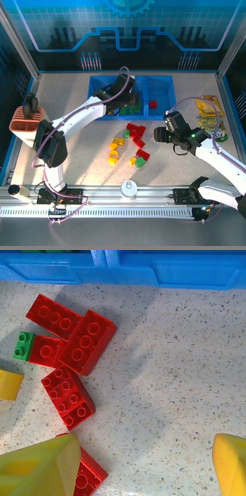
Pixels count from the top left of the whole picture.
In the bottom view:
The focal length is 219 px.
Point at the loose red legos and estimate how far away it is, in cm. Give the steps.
Location: (87, 342)
Endpoints: (71, 368), (103, 316)
Size in pixels = √((103 − 71)² + (368 − 316)²) = 61 px
True size ≈ 6.4 cm
Distance from the camera = focal length × true size ÷ size in pixels = 219 × 6.4 ÷ 61 = 23.0 cm
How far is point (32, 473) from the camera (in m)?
0.061
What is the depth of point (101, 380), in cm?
24.1
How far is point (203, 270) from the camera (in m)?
0.186
